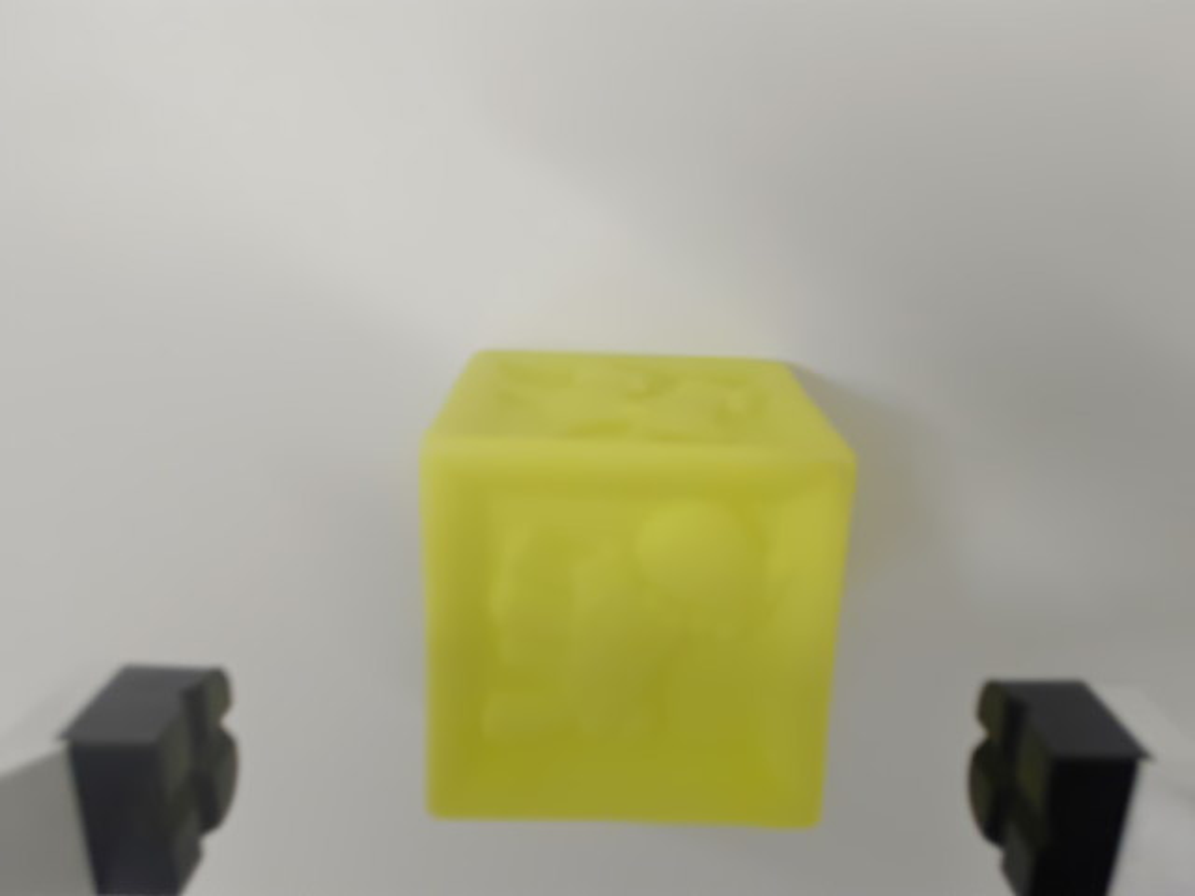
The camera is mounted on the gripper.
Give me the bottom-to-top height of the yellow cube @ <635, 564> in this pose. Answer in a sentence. It stands 0.052 meters high.
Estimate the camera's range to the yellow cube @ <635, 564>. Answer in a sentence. It's about 0.121 meters away.
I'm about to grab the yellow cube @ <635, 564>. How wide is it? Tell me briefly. 0.053 meters or so.
